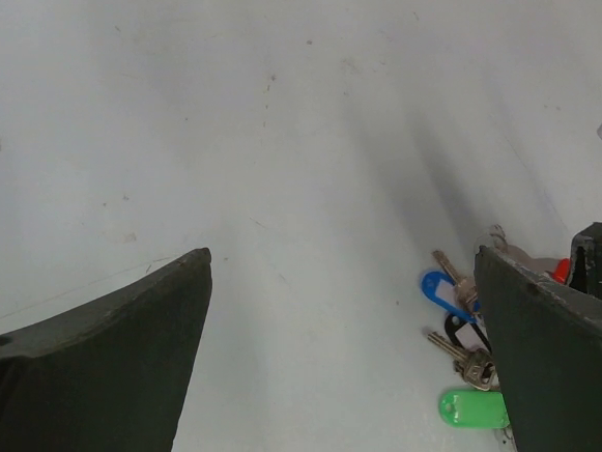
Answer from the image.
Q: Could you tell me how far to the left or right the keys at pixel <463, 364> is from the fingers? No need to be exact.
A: right by 8 centimeters
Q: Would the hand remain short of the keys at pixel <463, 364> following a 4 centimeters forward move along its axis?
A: no
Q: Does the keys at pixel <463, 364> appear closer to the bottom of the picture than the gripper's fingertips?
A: yes
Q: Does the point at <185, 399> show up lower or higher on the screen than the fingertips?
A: lower
